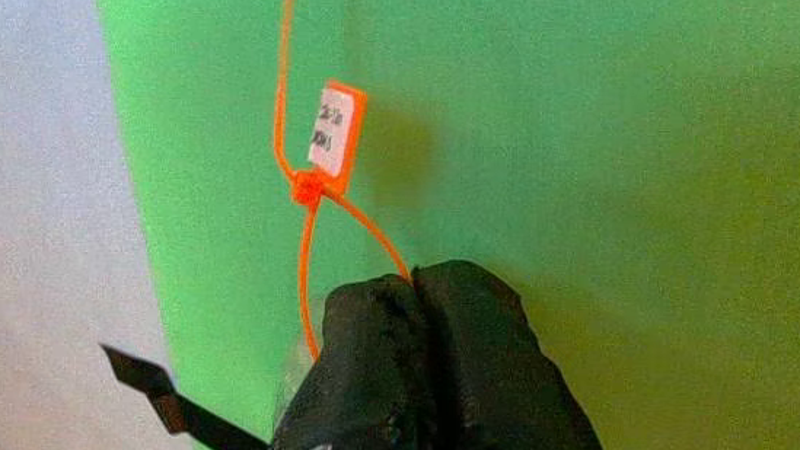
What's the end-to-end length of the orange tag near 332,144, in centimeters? approx. 1.7 centimeters
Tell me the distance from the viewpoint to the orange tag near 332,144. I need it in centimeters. approx. 10.3 centimeters
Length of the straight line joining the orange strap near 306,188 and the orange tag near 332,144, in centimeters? approx. 0.9 centimeters
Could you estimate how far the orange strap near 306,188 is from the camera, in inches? approx. 4.2 inches
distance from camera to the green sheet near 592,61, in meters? approx. 0.080 meters
